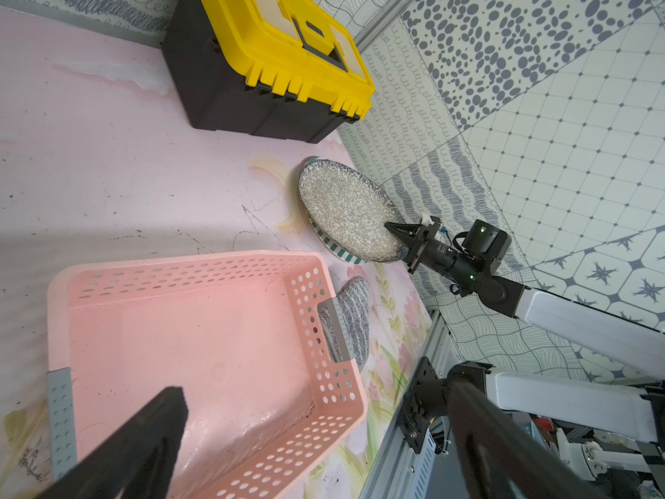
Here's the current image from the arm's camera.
Which of the plate located at x=345, y=216 and pixel x=462, y=155 is at the greater distance from the camera?
pixel x=462, y=155
What's the range from the camera to pixel x=62, y=18? A rough figure will do.
~33 cm
Would you say pixel x=318, y=101 sits under 73 cm away from the camera? Reply YES or NO.
YES
Is pixel x=291, y=67 in front of pixel x=646, y=188, as seen from the camera? Reply YES or NO.
YES
